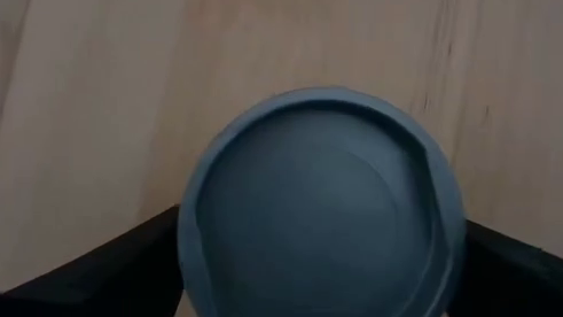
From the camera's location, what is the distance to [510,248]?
77mm

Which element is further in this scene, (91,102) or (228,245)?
(91,102)

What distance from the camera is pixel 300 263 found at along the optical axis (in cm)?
8.5

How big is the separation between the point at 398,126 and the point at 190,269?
0.055 metres

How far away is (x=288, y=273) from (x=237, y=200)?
0.020 metres

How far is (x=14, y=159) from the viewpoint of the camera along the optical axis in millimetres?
110

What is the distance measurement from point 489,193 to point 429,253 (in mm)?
55

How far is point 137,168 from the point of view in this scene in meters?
0.114

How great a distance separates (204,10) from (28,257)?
93 mm

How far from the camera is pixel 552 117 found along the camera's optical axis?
130 mm

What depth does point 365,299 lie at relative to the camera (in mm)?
85

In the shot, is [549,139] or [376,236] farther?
[549,139]

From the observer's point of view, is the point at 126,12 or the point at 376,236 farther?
the point at 126,12

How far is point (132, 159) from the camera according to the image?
0.114 metres

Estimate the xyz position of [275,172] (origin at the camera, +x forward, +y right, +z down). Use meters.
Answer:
(0.085, -0.001, 0.003)

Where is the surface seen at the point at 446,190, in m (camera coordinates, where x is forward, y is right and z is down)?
(0.084, 0.037, 0.007)

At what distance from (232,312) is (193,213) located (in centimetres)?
2.5

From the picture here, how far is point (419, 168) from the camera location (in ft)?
0.283

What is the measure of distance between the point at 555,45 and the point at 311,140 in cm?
10.8

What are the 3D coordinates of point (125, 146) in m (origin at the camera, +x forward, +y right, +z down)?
(0.114, -0.048, -0.004)

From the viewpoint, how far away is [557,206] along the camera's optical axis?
0.129 meters
